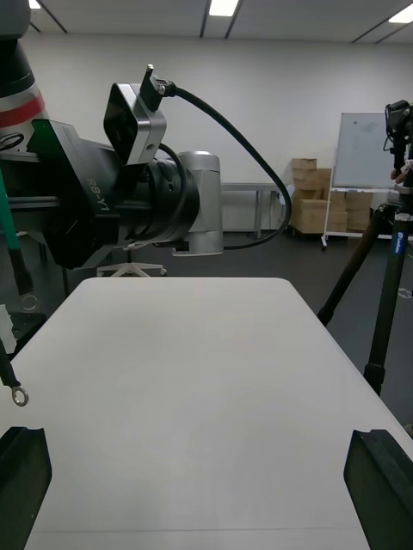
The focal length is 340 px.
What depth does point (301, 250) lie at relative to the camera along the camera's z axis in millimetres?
4628

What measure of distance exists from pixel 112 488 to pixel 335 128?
5.527 meters

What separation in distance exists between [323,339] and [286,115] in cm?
484.3

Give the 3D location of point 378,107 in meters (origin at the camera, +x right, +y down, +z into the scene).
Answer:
(2.573, -2.458, 4.881)

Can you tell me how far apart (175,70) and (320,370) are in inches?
198.42

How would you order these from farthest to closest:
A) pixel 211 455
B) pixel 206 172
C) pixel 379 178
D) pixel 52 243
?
pixel 379 178, pixel 211 455, pixel 206 172, pixel 52 243

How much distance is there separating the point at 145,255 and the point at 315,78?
3471 millimetres

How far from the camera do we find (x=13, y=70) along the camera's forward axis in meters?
0.401

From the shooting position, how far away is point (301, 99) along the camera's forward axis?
480.4 centimetres

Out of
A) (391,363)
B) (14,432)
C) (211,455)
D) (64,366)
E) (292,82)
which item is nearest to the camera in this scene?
(14,432)

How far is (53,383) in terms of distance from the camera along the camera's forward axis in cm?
63.2

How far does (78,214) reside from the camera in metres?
0.247

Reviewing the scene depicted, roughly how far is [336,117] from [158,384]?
17.586 ft

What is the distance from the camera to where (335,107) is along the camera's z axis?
485.1 cm

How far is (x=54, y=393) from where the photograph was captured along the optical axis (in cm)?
60.5

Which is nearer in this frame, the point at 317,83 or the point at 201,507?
the point at 201,507

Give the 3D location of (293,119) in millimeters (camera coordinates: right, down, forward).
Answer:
(1335, -2268, 4876)

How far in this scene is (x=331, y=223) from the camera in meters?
4.837

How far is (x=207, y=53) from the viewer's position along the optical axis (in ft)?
15.144

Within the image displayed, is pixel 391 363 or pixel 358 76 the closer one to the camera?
pixel 391 363

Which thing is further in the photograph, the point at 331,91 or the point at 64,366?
the point at 331,91

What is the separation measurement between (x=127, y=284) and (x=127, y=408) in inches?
25.40

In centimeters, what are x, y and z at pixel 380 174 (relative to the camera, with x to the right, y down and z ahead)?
(227.1, -129.7, 425.9)
